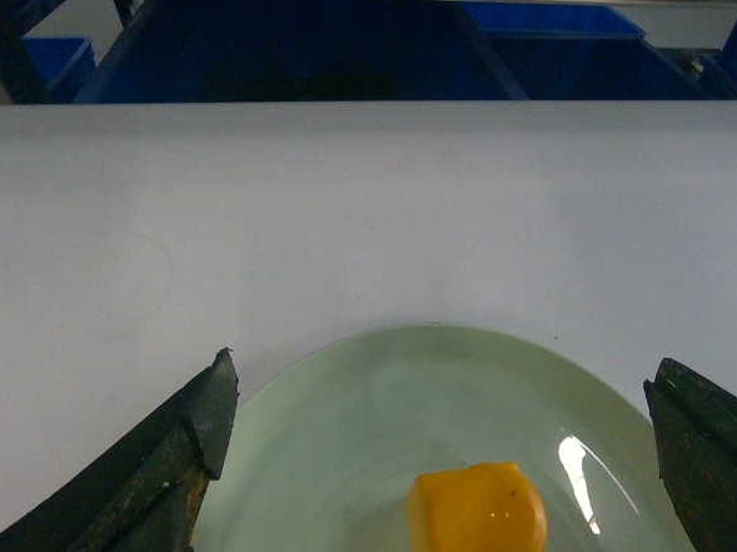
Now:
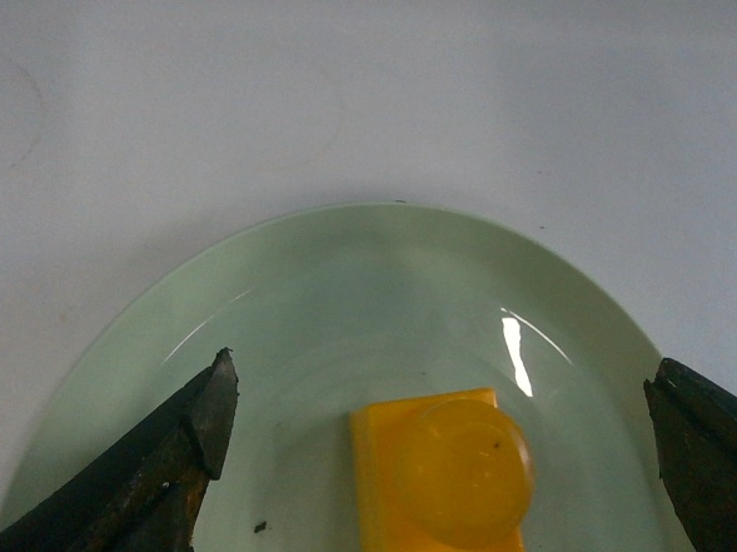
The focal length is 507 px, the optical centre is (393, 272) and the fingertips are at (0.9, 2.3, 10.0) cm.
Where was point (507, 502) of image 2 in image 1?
[523, 536]
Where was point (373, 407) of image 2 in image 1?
[421, 477]
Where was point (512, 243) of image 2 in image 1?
[526, 351]
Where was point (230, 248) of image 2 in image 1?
[302, 369]
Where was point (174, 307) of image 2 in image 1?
[264, 415]
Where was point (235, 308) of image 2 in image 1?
[308, 416]
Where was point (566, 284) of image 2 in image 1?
[577, 384]
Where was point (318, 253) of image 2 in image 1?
[372, 368]
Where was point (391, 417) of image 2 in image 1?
[435, 484]
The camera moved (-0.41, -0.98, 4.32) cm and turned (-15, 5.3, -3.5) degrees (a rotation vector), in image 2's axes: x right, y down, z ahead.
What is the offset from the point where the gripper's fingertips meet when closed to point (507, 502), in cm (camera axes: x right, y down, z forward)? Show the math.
In image 1: (523, 536)
Lens distortion: small
Corrected for the turn = (523, 536) rotated by (15, -5.3, 3.5) degrees = (454, 387)
Shift in y = 387 − 502 = -115 px
Pixels from centre = 387 − 272 = 115 px
Depth = (focal length × move down − pixels from centre × move ahead) / shift = (507 × (-0.98) − 115 × 4.32) / (-115) = (-496.86 − 496.8) / (-115) = -993.66 / (-115) = 8.6 cm
Right of the camera = (x − centre x) × depth / focal length = (507 − 393) × 8.6 / 507 = 1.9 cm
Down from the camera = (y − centre y) × depth / focal length = (502 − 272) × 8.6 / 507 = 3.9 cm
From the fingertips = (right, down, depth) − fingertips = (1.9, 3.9, 8.6) − (0.9, 2.3, 10.0) = (1.0, 1.6, -1.4) cm
Is that point where the fingertips would close? yes
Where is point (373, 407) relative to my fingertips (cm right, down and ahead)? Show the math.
In image 1: (421, 477)
Lens distortion: small
Corrected for the turn = (421, 477) rotated by (15, -5.3, 3.5) degrees = (366, 334)
Shift in y = 334 − 407 = -73 px
Pixels from centre = 334 − 272 = 62 px
Depth = (focal length × move down − pixels from centre × move ahead) / shift = (507 × (-0.98) − 62 × 4.32) / (-73) = (-496.86 − 267.84) / (-73) = -764.7 / (-73) = 10.5 cm
Right of the camera = (x − centre x) × depth / focal length = (373 − 393) × 10.5 / 507 = -0.4 cm
Down from the camera = (y − centre y) × depth / focal length = (407 − 272) × 10.5 / 507 = 2.8 cm
From the fingertips = (right, down, depth) − fingertips = (-0.4, 2.8, 10.5) − (0.9, 2.3, 10.0) = (-1.3, 0.5, 0.5) cm
Is that point where the fingertips would close? yes
